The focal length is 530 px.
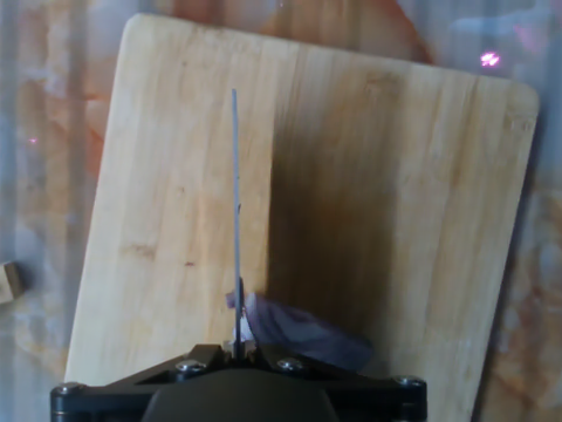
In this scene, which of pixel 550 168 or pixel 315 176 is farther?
pixel 550 168

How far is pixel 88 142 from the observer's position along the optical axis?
12.04 inches

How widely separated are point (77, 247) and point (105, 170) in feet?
0.180

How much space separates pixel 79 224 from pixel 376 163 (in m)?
0.178

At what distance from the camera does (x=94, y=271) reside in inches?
11.56

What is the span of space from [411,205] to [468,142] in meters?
0.047

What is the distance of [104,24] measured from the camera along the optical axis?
301mm

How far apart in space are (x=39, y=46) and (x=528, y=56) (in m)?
0.285

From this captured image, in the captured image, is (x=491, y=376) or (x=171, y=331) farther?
(x=491, y=376)

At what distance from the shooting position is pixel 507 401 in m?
0.336

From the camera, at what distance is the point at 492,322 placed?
313mm

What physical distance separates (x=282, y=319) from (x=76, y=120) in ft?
0.543

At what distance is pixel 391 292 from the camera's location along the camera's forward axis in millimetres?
308

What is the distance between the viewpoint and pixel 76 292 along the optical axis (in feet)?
1.025

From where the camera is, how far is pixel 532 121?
305 millimetres

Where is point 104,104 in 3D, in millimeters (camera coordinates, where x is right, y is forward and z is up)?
(-103, 305, 62)

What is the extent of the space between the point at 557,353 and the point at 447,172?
13.5cm

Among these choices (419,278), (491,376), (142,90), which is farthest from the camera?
(491,376)

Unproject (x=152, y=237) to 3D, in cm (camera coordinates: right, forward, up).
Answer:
(-7.2, 29.5, -1.5)

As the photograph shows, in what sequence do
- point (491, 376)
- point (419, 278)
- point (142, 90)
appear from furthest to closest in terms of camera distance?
point (491, 376)
point (419, 278)
point (142, 90)

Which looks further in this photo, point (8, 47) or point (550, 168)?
point (550, 168)

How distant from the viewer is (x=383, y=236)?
0.305m

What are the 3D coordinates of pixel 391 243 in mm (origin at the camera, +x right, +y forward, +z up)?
(63, 305, -18)
